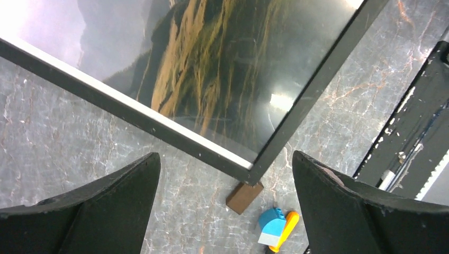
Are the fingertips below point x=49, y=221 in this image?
no

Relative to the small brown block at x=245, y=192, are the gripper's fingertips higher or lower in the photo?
higher

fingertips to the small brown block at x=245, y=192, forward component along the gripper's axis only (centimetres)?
approximately 6.9 cm

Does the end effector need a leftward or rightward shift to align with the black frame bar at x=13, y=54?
left

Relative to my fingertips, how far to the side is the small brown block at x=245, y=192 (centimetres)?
2.9 cm to the right

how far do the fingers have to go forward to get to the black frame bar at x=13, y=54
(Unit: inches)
approximately 7.5 in

